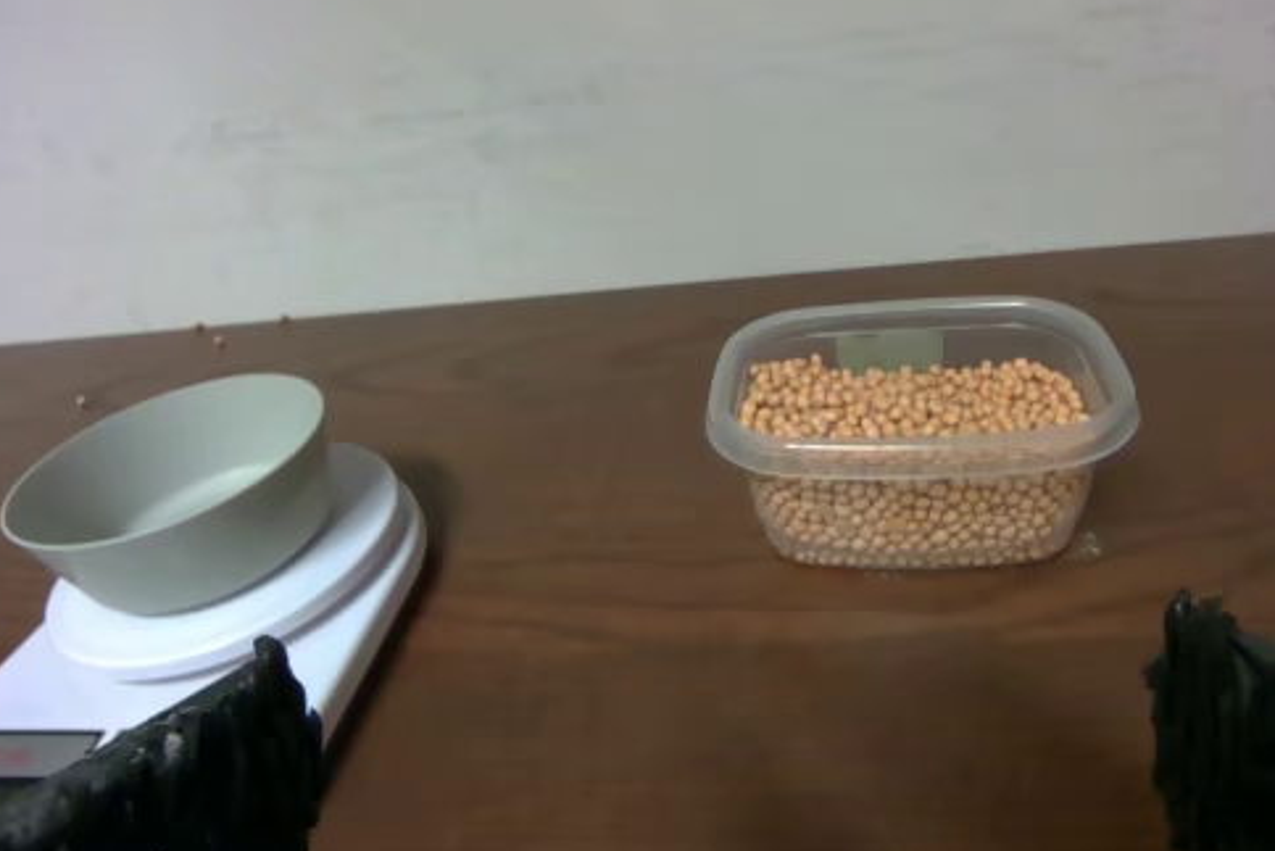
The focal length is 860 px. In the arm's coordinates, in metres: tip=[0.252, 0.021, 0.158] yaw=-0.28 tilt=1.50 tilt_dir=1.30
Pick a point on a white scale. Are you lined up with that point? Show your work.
White scale: pixel (104, 665)
Going straight down, the gripper lands: below the picture
Offset right in the picture ≈ -0.239 m
Offset up in the picture ≈ 0.158 m
Picture right, in the arm's axes = (cos(yaw), sin(yaw)) = (cos(-0.28), sin(-0.28)) = (0.961, -0.276)
Picture up, in the arm's axes = (-sin(yaw), cos(yaw)) = (0.276, 0.961)
Move = offset right × picture right + offset up × picture up = -0.239 × (0.961, -0.276) + 0.158 × (0.276, 0.961) = (-0.186, 0.218) m
New position = tip + move = (0.252, 0.021) + (-0.186, 0.218) = (0.066, 0.239) m
Length of the move = √((-0.186)² + 0.218²) = 0.287 m
Lined up (within 0.02 m)? 0.287 ≥ 0.02, so no
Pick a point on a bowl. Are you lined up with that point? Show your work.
Bowl: pixel (217, 517)
Going straight down, the gripper lands: below the picture
Offset right in the picture ≈ -0.186 m
Offset up in the picture ≈ 0.177 m
Picture right, in the arm's axes = (cos(yaw), sin(yaw)) = (cos(-0.28), sin(-0.28)) = (0.961, -0.276)
Picture up, in the arm's axes = (-sin(yaw), cos(yaw)) = (0.276, 0.961)
Move = offset right × picture right + offset up × picture up = -0.186 × (0.961, -0.276) + 0.177 × (0.276, 0.961) = (-0.130, 0.221) m
New position = tip + move = (0.252, 0.021) + (-0.130, 0.221) = (0.122, 0.242) m
Length of the move = √((-0.130)² + 0.221²) = 0.256 m
Lined up (within 0.02 m)? 0.256 ≥ 0.02, so no
